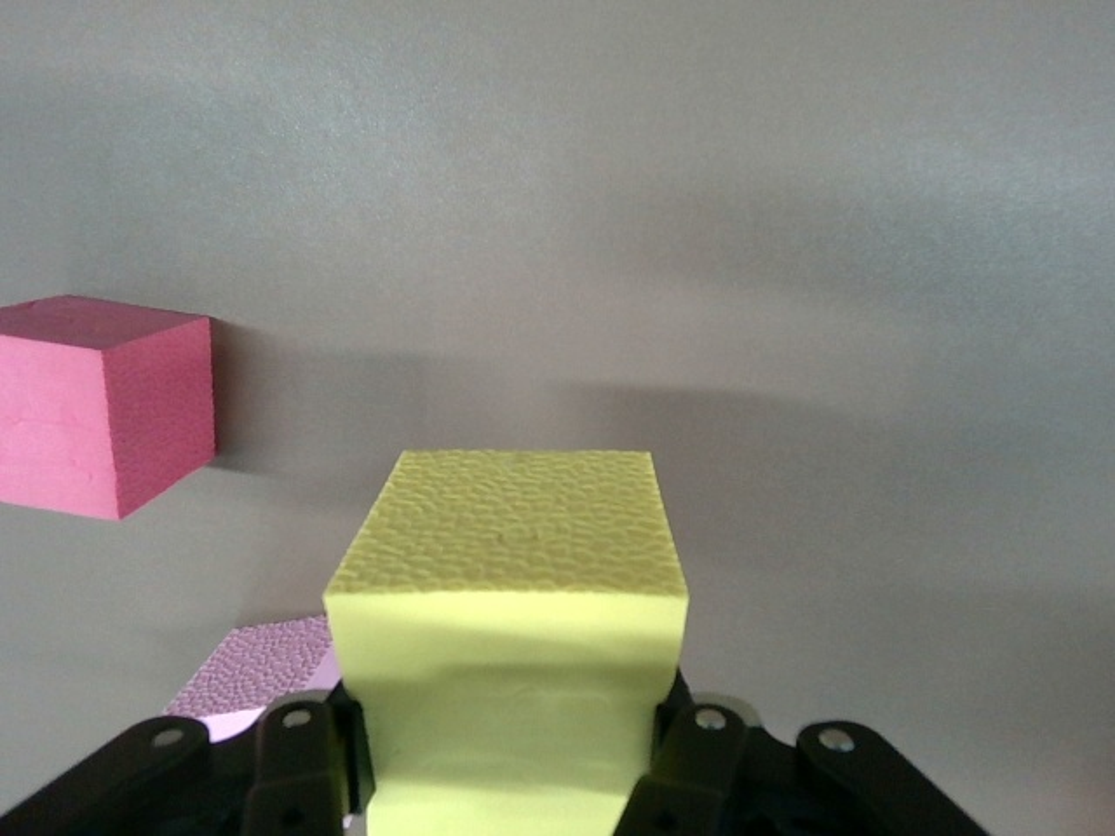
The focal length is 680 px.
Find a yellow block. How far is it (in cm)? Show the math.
Location: (506, 596)
Edges: (335, 643), (680, 643)
Span in the image = 680 - 335 = 345 px
Real span: about 5.9 cm
Distance from the camera = focal length * real span / span in the image = 680 * 5.9 / 345 = 11.6 cm
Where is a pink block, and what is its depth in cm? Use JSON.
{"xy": [107, 382], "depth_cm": 21.1}
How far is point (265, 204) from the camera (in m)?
0.25
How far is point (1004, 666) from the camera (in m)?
0.29
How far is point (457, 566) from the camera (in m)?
0.12
